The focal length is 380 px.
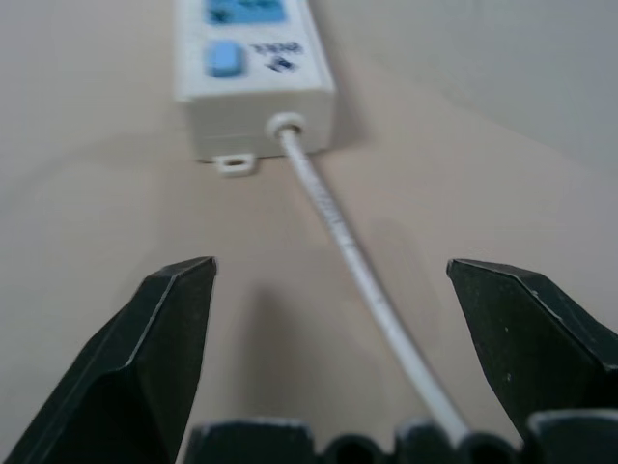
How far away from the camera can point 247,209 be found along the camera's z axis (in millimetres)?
151

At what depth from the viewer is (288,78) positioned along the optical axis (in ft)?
0.46

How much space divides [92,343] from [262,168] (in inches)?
4.33

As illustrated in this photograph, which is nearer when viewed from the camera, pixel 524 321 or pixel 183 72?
pixel 524 321

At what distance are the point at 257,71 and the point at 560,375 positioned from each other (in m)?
0.13

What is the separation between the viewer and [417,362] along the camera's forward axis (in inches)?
4.74

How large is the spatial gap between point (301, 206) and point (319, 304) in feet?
0.13

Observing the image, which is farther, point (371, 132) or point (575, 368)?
point (371, 132)

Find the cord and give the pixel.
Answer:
(332, 227)

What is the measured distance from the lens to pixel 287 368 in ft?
0.41

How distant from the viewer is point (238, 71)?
0.14 meters

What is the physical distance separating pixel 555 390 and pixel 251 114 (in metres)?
0.12

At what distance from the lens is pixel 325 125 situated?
153 millimetres

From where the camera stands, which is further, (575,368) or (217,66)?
(217,66)

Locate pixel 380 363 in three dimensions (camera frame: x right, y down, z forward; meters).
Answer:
(0.025, 0.043, 0.126)

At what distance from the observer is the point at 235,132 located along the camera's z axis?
148 mm

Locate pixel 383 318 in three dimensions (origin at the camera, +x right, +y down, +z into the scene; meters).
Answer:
(0.027, 0.029, 0.127)

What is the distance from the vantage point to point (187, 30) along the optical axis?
0.494 ft
